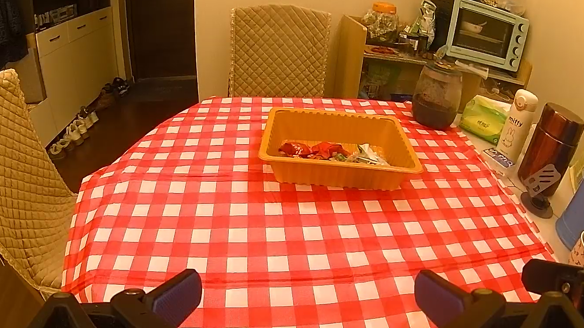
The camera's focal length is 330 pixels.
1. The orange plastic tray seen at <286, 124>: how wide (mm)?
Something like 275 millimeters.
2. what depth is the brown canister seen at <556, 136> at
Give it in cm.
Roughly 55.1 centimeters.
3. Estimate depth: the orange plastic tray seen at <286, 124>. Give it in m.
It's roughly 0.687 meters from the lens.
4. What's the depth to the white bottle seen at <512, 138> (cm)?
Around 68.7 centimeters.
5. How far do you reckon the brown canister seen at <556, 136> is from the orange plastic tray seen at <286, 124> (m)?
Approximately 0.602 meters.
